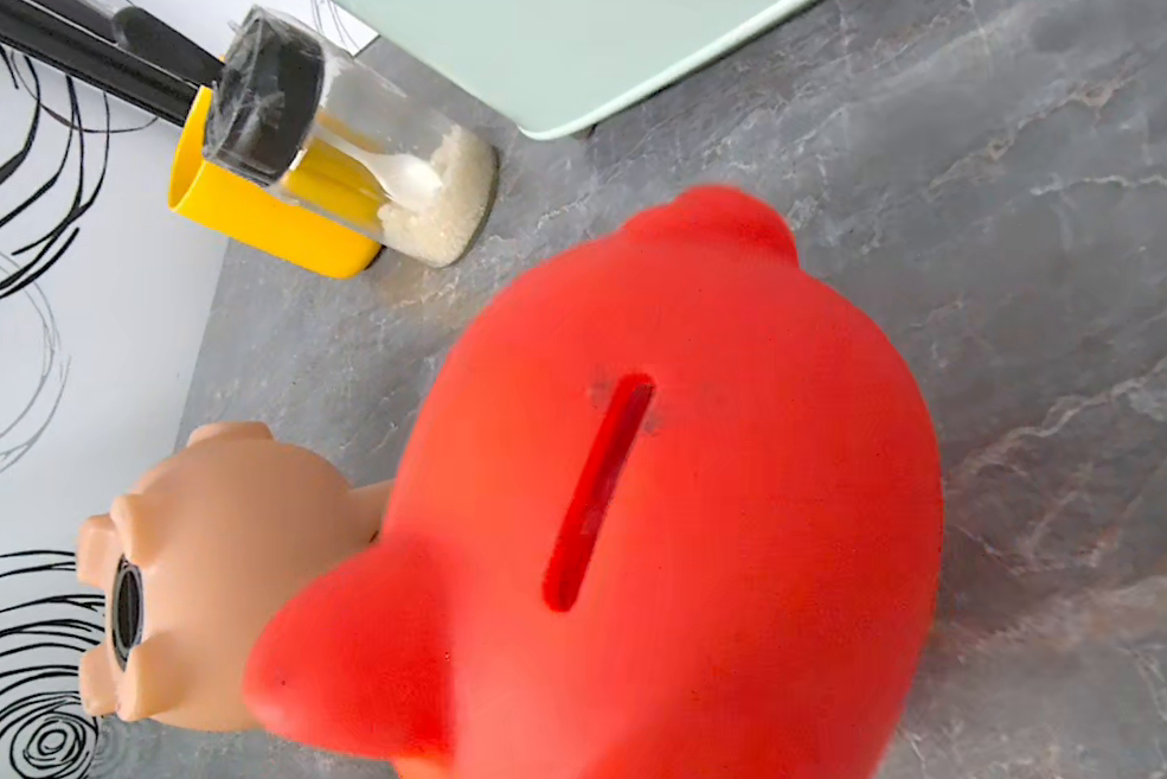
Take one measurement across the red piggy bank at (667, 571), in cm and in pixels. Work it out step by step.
True span ≈ 8.4 cm
Endpoints: (423, 407), (894, 723)
Span in pixels = √((894 − 423)² + (723 − 407)²) = 567 px
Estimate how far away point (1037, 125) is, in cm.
19.1
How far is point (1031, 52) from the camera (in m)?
0.197
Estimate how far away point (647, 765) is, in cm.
9.4
